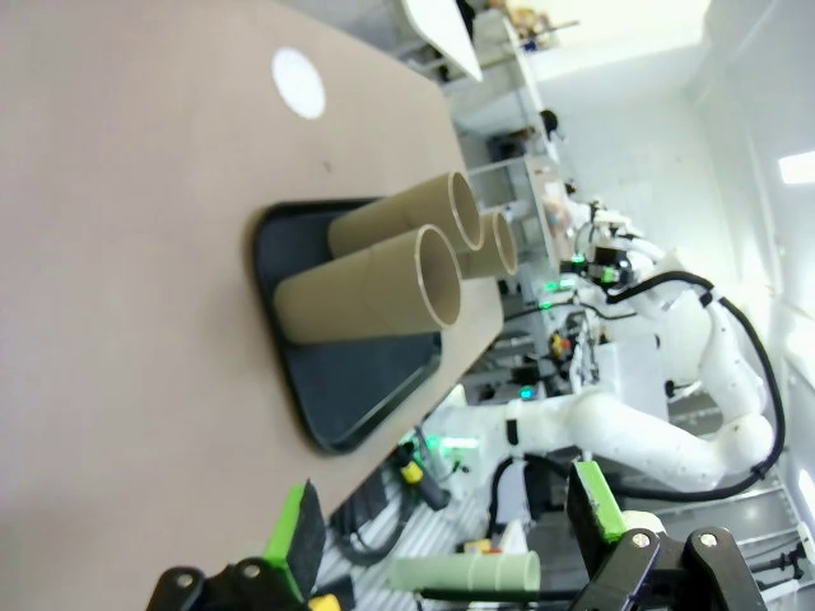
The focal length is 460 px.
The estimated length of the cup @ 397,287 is 168mm.
